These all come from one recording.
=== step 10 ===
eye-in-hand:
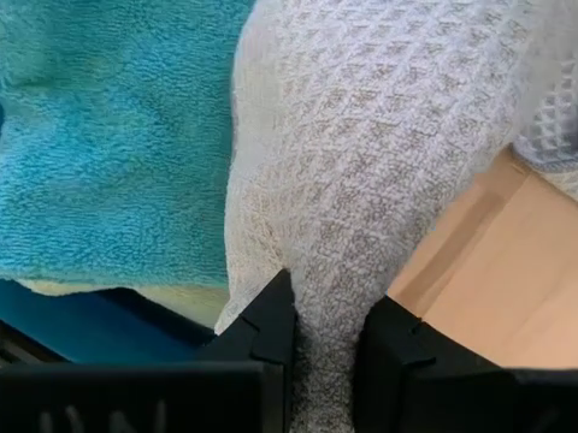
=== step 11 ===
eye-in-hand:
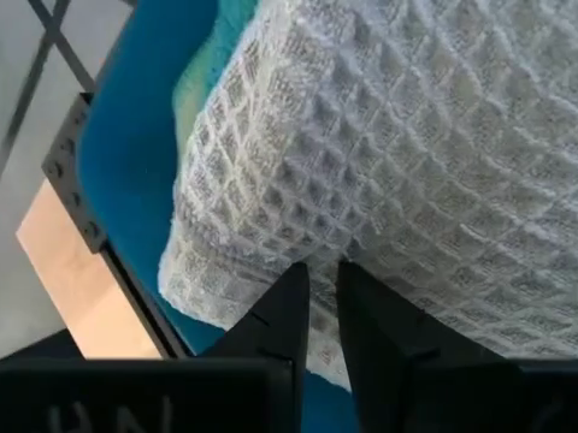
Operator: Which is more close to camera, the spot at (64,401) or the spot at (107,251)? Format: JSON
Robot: {"value": "spot at (64,401)"}
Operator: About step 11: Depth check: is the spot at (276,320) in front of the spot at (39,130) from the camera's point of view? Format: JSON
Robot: {"value": true}
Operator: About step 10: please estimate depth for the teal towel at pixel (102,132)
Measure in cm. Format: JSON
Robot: {"value_cm": 16.8}
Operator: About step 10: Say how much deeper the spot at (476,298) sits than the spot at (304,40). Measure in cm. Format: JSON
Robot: {"value_cm": 12.4}
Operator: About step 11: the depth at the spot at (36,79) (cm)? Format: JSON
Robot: {"value_cm": 171.5}
